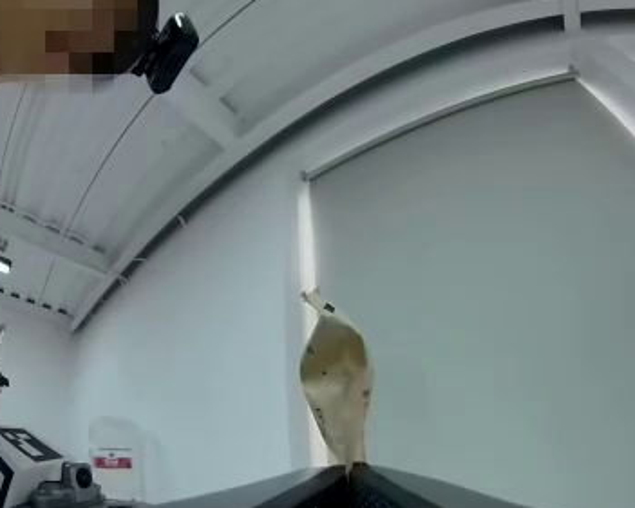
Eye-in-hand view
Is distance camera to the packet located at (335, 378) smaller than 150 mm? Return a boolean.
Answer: True
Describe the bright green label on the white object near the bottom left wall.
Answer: The label on that white object is actually red, not green.
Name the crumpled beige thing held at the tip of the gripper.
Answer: It looks like a crumpled packet or small bag.
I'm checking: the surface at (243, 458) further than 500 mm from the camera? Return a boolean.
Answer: True
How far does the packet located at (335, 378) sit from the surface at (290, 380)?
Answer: I'd say 802 mm.
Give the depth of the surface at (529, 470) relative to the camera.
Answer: Somewhere near 421 mm.
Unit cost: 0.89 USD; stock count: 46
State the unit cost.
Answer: The unit cost is 0.89 USD.
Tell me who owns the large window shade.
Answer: I can't tell who owns the shade from the photo.
